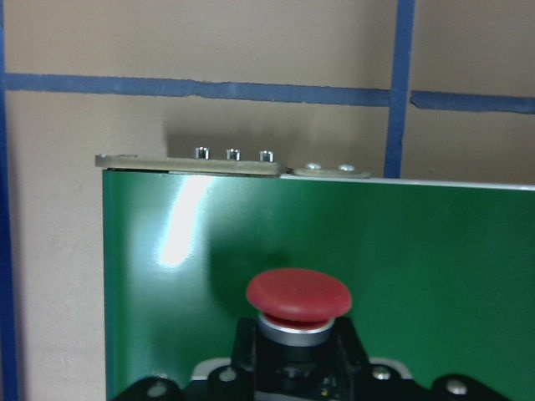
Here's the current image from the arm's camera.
### Teleop question: on the wrist feed, do I drive up or down to aim at the red button?
Up in the wrist-cam view.

### How far is the red button from me, looking through this camera?
I'd say 14.6 cm.

